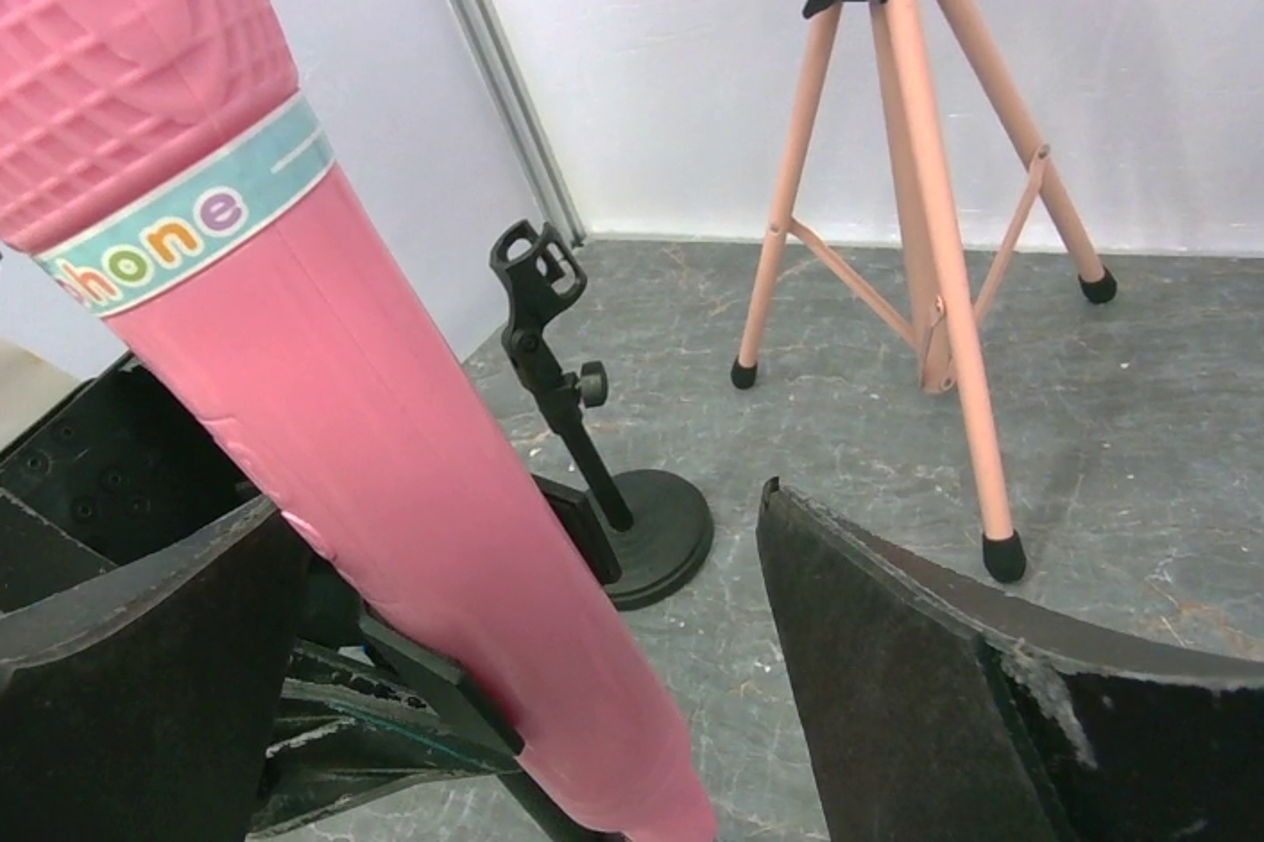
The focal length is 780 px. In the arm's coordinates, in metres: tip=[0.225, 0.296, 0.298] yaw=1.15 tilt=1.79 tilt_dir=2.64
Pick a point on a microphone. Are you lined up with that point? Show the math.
Microphone: at (92, 106)
Spot straight below the gripper: below the picture
Offset right in the picture ≈ -0.010 m
Offset up in the picture ≈ -0.029 m (measured parallel to the ground, though from here the point appears above the landing spot)
Picture right, in the arm's axes = (cos(yaw), sin(yaw)) = (cos(1.15), sin(1.15)) = (0.408, 0.913)
Picture up, in the arm's axes = (-sin(yaw), cos(yaw)) = (-0.913, 0.408)
Move = offset right * picture right + offset up * picture up = -0.010 * (0.408, 0.913) + (-0.029) * (-0.913, 0.408) = (0.022, -0.021) m
Target = tip + move = (0.225, 0.296) + (0.022, -0.021) = (0.247, 0.275) m
Length of the move = sqrt(0.022^2 + (-0.021)^2) = 0.030 m
Lined up (within 0.02 m)? 0.030 >= 0.02, so no
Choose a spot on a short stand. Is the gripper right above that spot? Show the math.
Short stand: at (650, 502)
Spot straight below the gripper: below the picture
Offset right in the picture ≈ -0.032 m
Offset up in the picture ≈ 0.278 m
Picture right, in the arm's axes = (cos(yaw), sin(yaw)) = (cos(1.15), sin(1.15)) = (0.408, 0.913)
Picture up, in the arm's axes = (-sin(yaw), cos(yaw)) = (-0.913, 0.408)
Move = offset right * picture right + offset up * picture up = -0.032 * (0.408, 0.913) + 0.278 * (-0.913, 0.408) = (-0.267, 0.084) m
Target = tip + move = (0.225, 0.296) + (-0.267, 0.084) = (-0.042, 0.380) m
Length of the move = sqrt((-0.267)^2 + 0.084^2) = 0.280 m
Lined up (within 0.02 m)? 0.280 >= 0.02, so no
